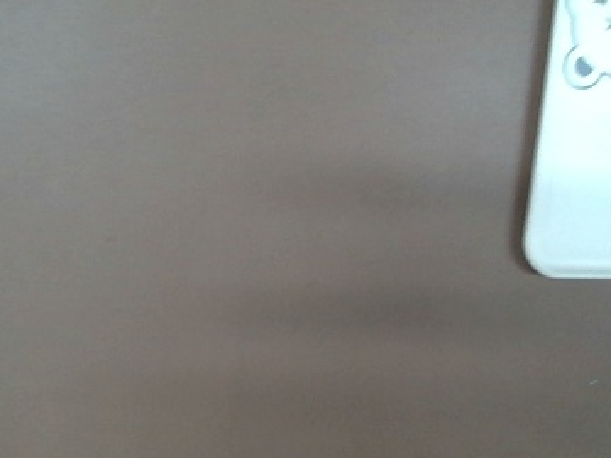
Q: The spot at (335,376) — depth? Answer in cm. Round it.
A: 54 centimetres from the camera.
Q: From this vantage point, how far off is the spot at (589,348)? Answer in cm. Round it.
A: Depth: 58 centimetres.
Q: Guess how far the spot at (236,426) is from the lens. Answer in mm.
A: Looks like 534 millimetres.
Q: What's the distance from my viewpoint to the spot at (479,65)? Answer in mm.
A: Somewhere near 519 millimetres.
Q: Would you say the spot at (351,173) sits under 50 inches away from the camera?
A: Yes.
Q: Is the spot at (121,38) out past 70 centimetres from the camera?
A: No.
